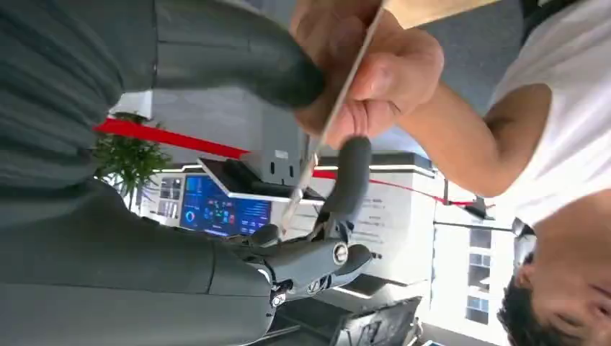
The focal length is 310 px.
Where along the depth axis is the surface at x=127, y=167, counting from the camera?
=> about 2.33 m
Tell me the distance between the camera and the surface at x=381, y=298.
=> about 4.40 m
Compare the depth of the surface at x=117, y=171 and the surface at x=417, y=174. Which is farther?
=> the surface at x=417, y=174
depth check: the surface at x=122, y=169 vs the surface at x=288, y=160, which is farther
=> the surface at x=122, y=169
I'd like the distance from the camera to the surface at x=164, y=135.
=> about 1.17 m
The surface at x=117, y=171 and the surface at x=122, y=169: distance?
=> about 0.04 m
